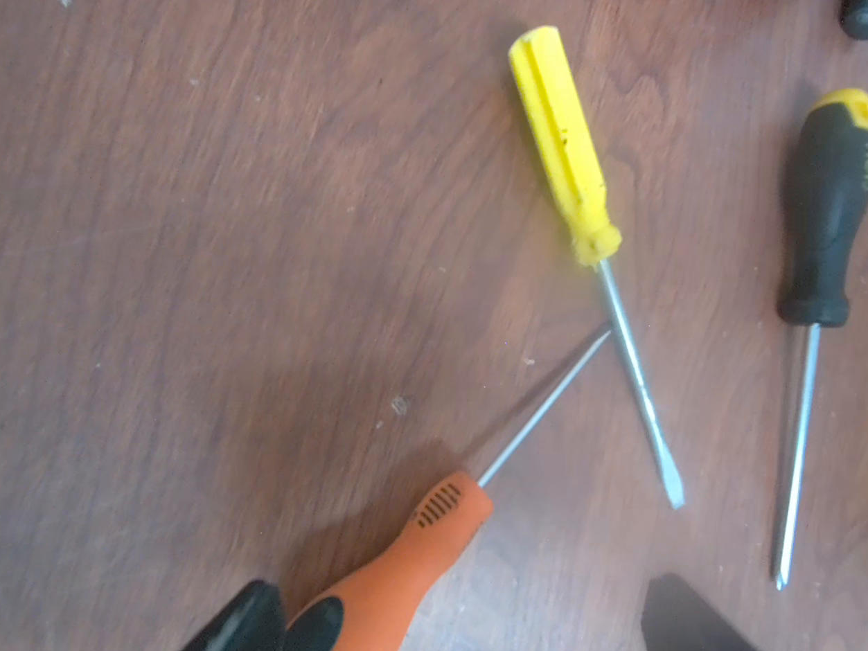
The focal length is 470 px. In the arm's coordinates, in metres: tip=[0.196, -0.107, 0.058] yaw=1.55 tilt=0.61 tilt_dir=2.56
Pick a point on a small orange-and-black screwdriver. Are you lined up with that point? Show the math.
Small orange-and-black screwdriver: pixel (388, 590)
Spot straight below the gripper: (423, 524)
Error right in the picture ~ -0.010 m
Error up in the picture ~ -0.013 m
Picture right, in the arm's axes = (cos(yaw), sin(yaw)) = (cos(1.55), sin(1.55)) = (0.021, 1.000)
Picture up, in the arm's axes = (-sin(yaw), cos(yaw)) = (-1.000, 0.021)
Move = error right * picture right + error up * picture up = -0.010 * (0.021, 1.000) + (-0.013) * (-1.000, 0.021) = (0.013, -0.010) m
Goal = tip + move = (0.196, -0.107) + (0.013, -0.010) = (0.209, -0.117) m
Distance to move = sqrt(0.013**2 + (-0.010)**2) = 0.016 m
Lined up (within 0.02 m)? 0.016 < 0.02, so yes
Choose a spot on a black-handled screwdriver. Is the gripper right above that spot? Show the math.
Black-handled screwdriver: pixel (827, 210)
Spot straight below the gripper: (423, 524)
Error right in the picture ~ 0.161 m
Error up in the picture ~ 0.094 m
Picture right, in the arm's axes = (cos(yaw), sin(yaw)) = (cos(1.55), sin(1.55)) = (0.021, 1.000)
Picture up, in the arm's axes = (-sin(yaw), cos(yaw)) = (-1.000, 0.021)
Move = error right * picture right + error up * picture up = 0.161 * (0.021, 1.000) + 0.094 * (-1.000, 0.021) = (-0.091, 0.163) m
Goal = tip + move = (0.196, -0.107) + (-0.091, 0.163) = (0.105, 0.056) m
Distance to move = sqrt((-0.091)**2 + 0.163**2) = 0.187 m
Lined up (within 0.02 m)? 0.187 >= 0.02, so no
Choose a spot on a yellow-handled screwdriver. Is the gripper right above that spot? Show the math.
Yellow-handled screwdriver: pixel (565, 141)
Spot straight below the gripper: (423, 524)
Error right in the picture ~ 0.045 m
Error up in the picture ~ 0.106 m
Picture right, in the arm's axes = (cos(yaw), sin(yaw)) = (cos(1.55), sin(1.55)) = (0.021, 1.000)
Picture up, in the arm's axes = (-sin(yaw), cos(yaw)) = (-1.000, 0.021)
Move = error right * picture right + error up * picture up = 0.045 * (0.021, 1.000) + 0.106 * (-1.000, 0.021) = (-0.105, 0.047) m
Goal = tip + move = (0.196, -0.107) + (-0.105, 0.047) = (0.091, -0.060) m
Distance to move = sqrt((-0.105)**2 + 0.047**2) = 0.115 m
Lined up (within 0.02 m)? 0.115 >= 0.02, so no
